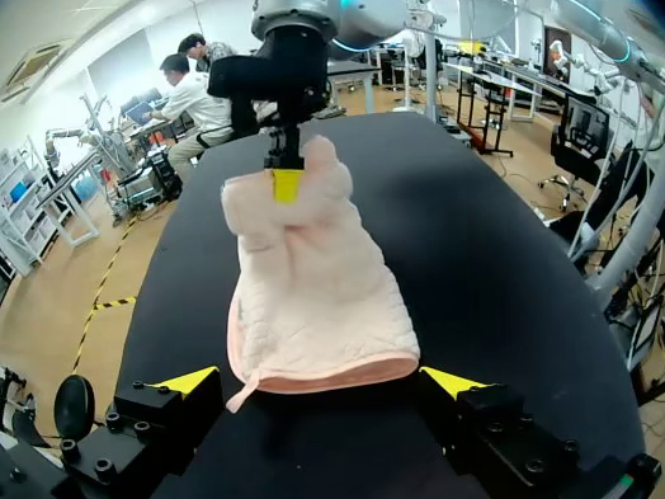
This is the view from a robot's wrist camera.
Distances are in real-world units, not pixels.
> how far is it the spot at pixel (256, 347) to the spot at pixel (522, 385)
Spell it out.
Twenty-eight centimetres
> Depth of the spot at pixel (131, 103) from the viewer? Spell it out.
Three hundred thirty-seven centimetres
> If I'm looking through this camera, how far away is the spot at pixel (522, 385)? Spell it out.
Twenty centimetres
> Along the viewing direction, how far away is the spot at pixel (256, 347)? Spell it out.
Twenty-three centimetres
